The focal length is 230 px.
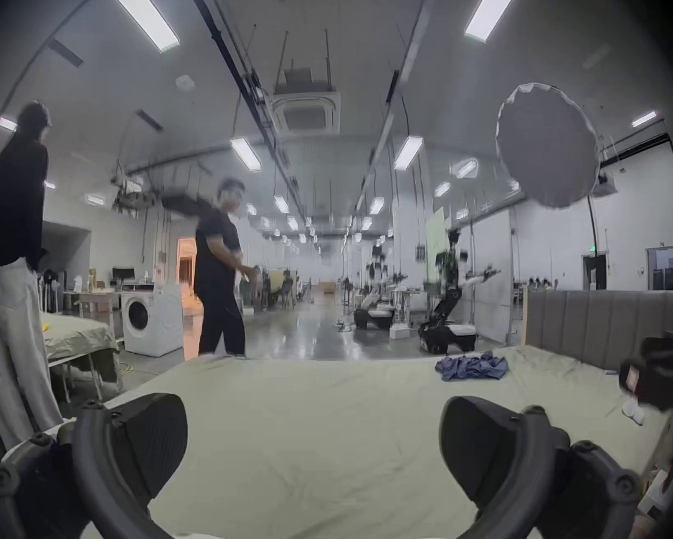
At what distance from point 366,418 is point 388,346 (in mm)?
2656

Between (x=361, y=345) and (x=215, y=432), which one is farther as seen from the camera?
(x=361, y=345)

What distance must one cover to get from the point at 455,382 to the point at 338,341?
2678mm

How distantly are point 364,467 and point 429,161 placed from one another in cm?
883.7

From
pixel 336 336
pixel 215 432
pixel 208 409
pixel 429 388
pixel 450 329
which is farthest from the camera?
pixel 336 336

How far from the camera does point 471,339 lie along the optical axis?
2524 mm

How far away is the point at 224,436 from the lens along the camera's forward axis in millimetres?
438

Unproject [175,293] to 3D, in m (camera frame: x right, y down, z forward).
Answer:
(-1.988, 0.267, 2.442)

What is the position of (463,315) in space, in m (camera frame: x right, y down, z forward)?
(2.274, 0.770, 3.769)

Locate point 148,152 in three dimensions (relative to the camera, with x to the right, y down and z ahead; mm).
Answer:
(-5866, -3937, 5289)

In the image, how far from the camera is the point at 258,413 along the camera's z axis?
0.578 meters

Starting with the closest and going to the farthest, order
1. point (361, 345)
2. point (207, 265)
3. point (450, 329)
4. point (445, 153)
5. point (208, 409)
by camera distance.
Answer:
point (208, 409) → point (207, 265) → point (450, 329) → point (361, 345) → point (445, 153)

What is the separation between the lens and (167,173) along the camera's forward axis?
242.46 inches

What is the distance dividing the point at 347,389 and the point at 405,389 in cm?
21.7

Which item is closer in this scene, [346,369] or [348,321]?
[346,369]

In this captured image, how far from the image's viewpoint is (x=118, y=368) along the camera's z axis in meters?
1.025

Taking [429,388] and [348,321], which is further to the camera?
[348,321]

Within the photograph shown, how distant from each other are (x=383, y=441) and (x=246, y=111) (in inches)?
255.70

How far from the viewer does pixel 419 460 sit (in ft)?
1.230

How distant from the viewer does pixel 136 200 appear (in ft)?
17.343

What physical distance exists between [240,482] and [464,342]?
2866 millimetres

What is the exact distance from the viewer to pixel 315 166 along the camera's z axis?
7963mm

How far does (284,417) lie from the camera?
1.874 feet
